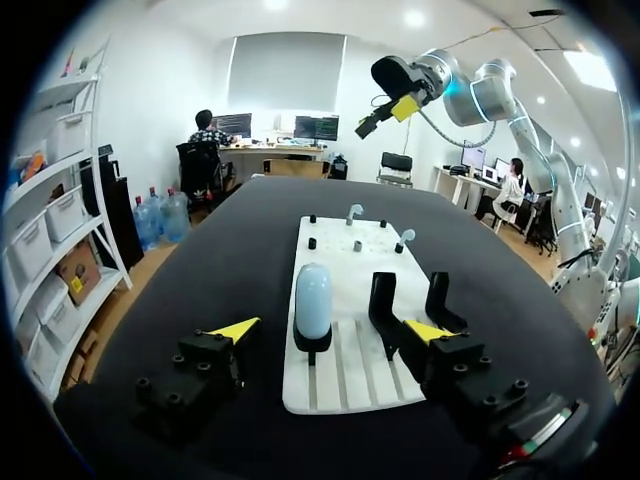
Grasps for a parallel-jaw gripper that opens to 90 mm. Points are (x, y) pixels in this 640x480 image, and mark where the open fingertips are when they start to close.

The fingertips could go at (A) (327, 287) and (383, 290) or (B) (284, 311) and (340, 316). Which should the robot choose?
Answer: B

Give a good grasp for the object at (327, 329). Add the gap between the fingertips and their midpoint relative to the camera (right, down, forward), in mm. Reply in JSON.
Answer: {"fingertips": [[278, 314], [346, 319]], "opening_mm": 46, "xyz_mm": [-12, 50, 136]}

